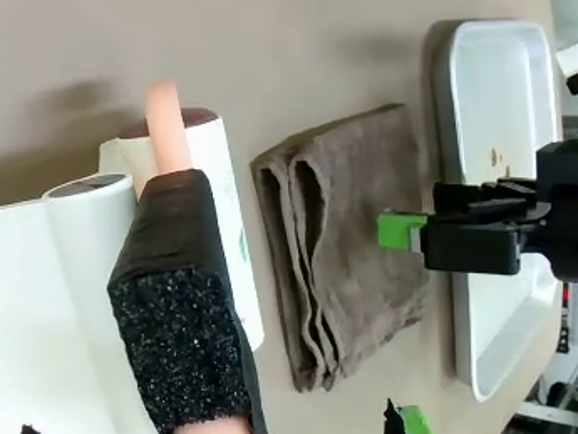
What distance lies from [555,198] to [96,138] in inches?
9.86

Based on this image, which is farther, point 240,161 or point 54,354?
point 240,161

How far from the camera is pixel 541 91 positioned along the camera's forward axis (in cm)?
72.8

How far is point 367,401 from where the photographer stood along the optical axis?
1.483 feet

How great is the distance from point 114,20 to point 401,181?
0.252m

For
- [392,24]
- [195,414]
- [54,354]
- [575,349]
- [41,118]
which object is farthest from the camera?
[575,349]

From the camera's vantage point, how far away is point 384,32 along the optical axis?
441 millimetres

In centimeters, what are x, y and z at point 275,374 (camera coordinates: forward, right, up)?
(36.3, -0.7, -9.6)

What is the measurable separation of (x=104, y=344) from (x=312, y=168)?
0.679 feet

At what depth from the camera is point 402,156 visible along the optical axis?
0.447m

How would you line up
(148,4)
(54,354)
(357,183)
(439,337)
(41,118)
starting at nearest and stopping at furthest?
(54,354) < (41,118) < (148,4) < (357,183) < (439,337)

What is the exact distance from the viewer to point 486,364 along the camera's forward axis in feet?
2.045

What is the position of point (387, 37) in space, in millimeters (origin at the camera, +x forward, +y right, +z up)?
(447, 77, 137)

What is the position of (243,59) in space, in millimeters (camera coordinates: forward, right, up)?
(328, -24, 88)

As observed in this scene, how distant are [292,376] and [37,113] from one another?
0.750 feet

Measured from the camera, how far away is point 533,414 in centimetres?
218.1

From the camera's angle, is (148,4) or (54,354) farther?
(148,4)

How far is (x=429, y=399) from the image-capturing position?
54.3 centimetres

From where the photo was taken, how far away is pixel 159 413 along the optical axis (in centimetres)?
10.8

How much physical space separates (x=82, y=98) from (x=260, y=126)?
0.380 ft

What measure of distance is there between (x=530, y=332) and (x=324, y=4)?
502 mm

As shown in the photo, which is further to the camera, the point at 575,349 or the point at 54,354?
the point at 575,349

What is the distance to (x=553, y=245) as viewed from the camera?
12.86 inches
